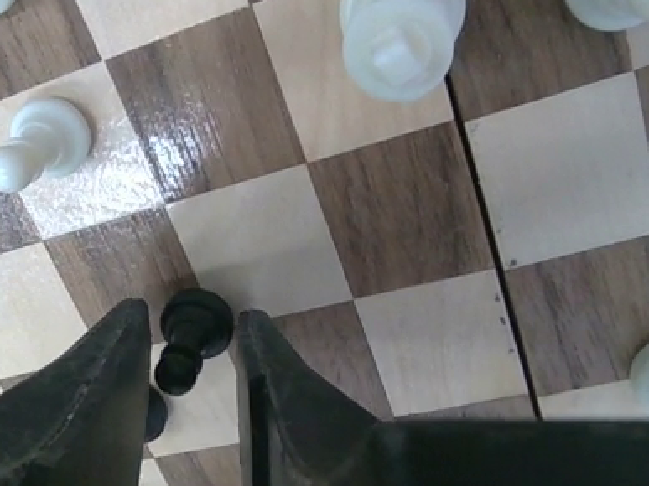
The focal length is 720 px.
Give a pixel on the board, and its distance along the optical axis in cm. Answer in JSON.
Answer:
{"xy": [591, 171], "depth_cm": 13.4}

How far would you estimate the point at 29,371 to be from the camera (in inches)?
6.45

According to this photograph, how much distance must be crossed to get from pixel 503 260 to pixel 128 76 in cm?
7.9

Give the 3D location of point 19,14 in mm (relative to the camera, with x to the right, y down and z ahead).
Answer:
(-57, -43, 127)

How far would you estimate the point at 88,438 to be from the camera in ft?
0.275

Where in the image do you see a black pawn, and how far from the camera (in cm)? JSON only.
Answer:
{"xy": [195, 320], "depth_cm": 14.7}

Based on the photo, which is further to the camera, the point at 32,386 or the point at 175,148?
the point at 175,148

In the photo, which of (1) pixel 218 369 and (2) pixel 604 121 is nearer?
(2) pixel 604 121

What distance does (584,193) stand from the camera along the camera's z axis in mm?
136

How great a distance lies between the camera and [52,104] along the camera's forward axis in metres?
0.131

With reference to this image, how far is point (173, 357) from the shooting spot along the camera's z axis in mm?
145

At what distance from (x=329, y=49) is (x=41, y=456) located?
3.38 inches

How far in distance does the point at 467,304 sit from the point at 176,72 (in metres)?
0.072

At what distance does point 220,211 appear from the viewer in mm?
142

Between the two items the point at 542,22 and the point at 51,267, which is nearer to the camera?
the point at 542,22

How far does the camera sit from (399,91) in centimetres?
8.9

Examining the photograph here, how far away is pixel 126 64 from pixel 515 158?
73 millimetres

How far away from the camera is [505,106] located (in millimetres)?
130

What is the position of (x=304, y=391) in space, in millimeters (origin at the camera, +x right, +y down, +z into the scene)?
(-3, 19, 94)
